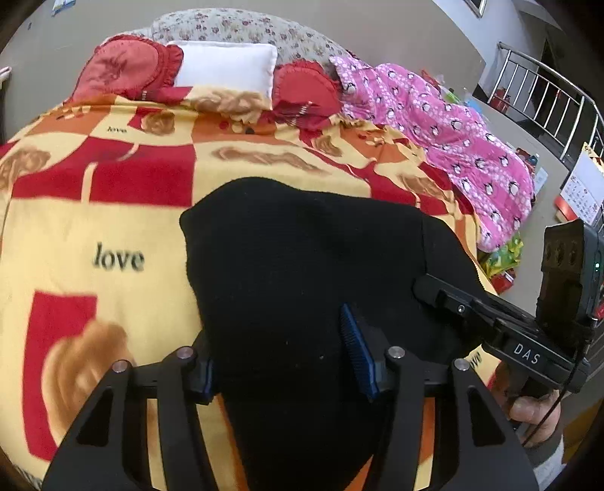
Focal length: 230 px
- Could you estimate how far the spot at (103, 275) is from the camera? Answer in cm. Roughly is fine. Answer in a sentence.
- The distance from the camera to the spot at (103, 275) is 15 cm.
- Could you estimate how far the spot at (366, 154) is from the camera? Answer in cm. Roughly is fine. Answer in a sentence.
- The distance from the camera to the spot at (366, 154) is 67 cm.
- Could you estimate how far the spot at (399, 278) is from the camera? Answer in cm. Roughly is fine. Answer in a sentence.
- The distance from the camera to the spot at (399, 278) is 13 cm.
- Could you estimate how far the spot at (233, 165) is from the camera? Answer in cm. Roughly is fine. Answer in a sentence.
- The distance from the camera to the spot at (233, 165) is 24 cm.
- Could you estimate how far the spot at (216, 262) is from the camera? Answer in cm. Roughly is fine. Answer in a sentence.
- The distance from the camera to the spot at (216, 262) is 9 cm.
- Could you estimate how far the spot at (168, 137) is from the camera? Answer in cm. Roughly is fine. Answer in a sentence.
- The distance from the camera to the spot at (168, 137) is 48 cm.
